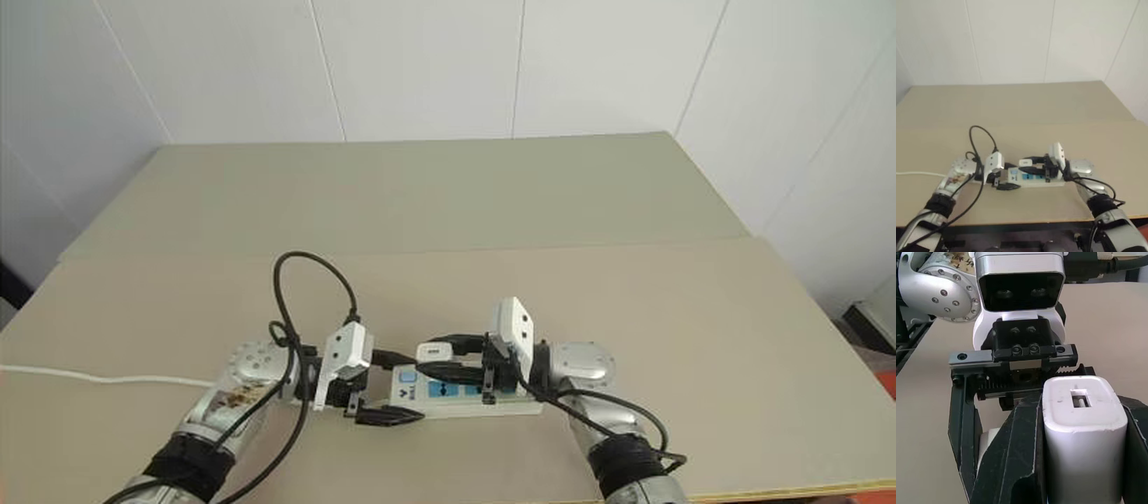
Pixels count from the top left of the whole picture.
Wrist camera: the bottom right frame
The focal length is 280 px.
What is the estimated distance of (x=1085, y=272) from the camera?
144 millimetres

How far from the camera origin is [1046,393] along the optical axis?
87mm

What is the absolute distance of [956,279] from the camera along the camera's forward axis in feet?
0.750

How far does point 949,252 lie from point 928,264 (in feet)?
0.063

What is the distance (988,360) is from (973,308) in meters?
0.103

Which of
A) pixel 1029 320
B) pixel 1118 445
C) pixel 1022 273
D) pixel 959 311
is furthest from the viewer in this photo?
pixel 959 311

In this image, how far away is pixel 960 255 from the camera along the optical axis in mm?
235

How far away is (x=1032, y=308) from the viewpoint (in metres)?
0.152

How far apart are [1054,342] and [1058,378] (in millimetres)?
70

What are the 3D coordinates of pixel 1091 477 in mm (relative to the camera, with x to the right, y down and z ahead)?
(18, 26, 71)

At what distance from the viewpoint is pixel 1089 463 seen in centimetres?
6.9

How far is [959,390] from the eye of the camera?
15.4 cm

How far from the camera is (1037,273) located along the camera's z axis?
4.80 inches

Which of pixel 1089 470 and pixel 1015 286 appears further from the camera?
pixel 1015 286

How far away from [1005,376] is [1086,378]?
0.270ft

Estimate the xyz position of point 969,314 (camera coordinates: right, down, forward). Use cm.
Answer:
(-4.5, -5.6, 25.0)

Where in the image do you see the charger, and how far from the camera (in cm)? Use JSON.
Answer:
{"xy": [1083, 441], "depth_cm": 6.7}

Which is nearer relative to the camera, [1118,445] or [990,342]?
[1118,445]
